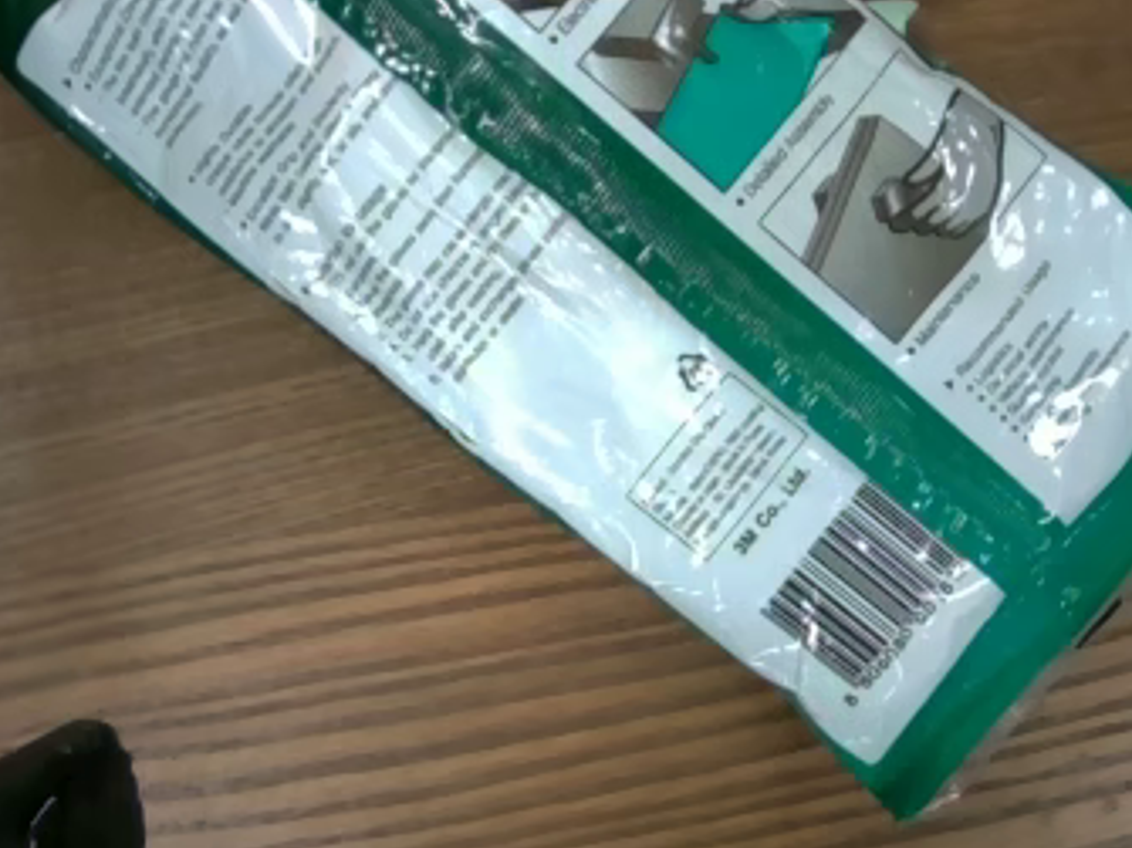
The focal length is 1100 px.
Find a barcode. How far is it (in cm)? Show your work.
Location: (873, 579)
Endpoints: (812, 655), (918, 523)
Apparent span = √((918 − 812)² + (655 − 523)²) = 169 px
Real span ≈ 3.6 cm
Depth = focal length × real span / apparent span = 1100 × 3.6 / 169 = 23.4 cm
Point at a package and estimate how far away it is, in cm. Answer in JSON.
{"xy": [836, 349], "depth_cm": 22.5}
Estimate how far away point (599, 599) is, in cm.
25.7
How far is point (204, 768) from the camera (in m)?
0.24
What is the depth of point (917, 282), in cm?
22.5
